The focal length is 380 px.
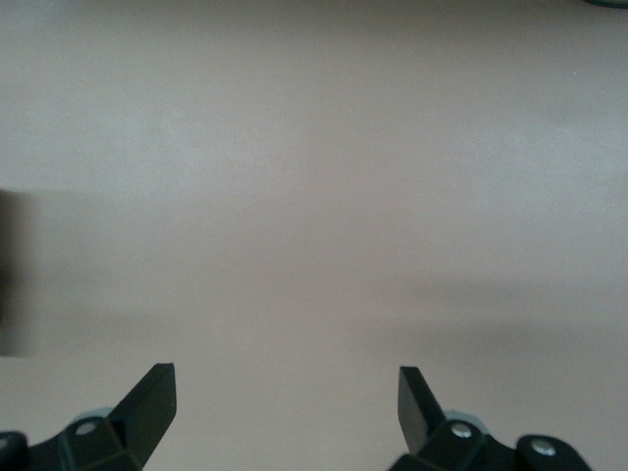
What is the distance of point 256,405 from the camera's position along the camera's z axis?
575mm

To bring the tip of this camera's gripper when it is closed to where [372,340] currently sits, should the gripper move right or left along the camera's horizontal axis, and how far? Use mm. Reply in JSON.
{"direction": "right", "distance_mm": 93}

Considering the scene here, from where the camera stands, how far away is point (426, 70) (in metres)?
0.527

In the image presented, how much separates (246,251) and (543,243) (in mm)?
428

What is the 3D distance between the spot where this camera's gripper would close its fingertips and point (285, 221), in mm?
397

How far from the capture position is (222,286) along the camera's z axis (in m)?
0.561

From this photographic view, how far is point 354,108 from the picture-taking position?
21.03 inches

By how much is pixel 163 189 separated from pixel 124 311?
0.637ft

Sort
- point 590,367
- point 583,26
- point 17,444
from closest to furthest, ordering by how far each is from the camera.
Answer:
point 17,444 → point 583,26 → point 590,367

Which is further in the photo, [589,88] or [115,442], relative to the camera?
[589,88]

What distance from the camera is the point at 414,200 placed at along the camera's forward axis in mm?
543

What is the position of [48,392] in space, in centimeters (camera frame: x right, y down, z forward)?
(-41.6, 24.2, 58.4)

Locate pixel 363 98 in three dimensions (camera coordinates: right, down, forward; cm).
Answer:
(6.6, -19.5, 53.3)

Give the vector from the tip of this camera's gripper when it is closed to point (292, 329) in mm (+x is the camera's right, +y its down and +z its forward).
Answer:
(-24, 77, 399)

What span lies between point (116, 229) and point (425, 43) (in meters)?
0.518

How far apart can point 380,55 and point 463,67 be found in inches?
4.61

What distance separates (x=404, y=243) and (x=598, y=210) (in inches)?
10.96

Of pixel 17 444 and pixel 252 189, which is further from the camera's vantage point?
pixel 252 189

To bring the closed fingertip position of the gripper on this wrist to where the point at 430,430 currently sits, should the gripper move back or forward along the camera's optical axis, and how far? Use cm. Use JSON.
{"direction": "back", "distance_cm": 5.1}

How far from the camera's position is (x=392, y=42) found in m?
0.525

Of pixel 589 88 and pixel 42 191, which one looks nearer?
pixel 589 88

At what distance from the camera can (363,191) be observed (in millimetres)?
544

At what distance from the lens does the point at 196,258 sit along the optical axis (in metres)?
0.559

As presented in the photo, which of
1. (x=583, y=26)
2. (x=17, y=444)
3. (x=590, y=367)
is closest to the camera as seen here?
(x=17, y=444)

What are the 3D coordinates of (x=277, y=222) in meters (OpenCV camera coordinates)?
(-0.057, -0.021, 0.551)

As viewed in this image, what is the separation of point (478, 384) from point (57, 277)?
652 mm

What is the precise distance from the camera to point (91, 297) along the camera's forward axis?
22.41 inches
